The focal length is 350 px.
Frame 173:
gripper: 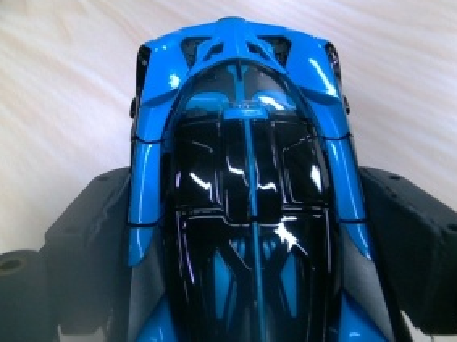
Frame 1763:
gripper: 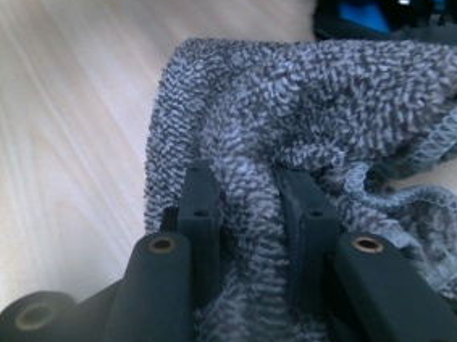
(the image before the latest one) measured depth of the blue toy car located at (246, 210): 0.076m.
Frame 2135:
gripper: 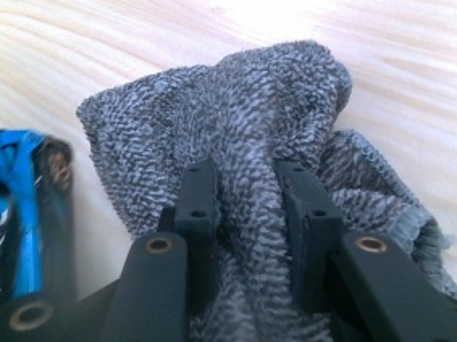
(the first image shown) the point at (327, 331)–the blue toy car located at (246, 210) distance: 0.029m.
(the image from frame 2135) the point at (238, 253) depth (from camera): 0.082m.
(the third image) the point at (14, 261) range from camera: 0.120m.
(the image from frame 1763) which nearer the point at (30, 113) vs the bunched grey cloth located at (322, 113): The bunched grey cloth located at (322, 113).
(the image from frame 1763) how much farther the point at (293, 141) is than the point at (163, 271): 0.033m.
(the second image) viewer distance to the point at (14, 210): 0.150m.
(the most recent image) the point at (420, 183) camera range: 0.141m.
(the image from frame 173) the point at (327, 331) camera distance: 0.072m.
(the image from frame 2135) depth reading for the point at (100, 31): 0.211m.
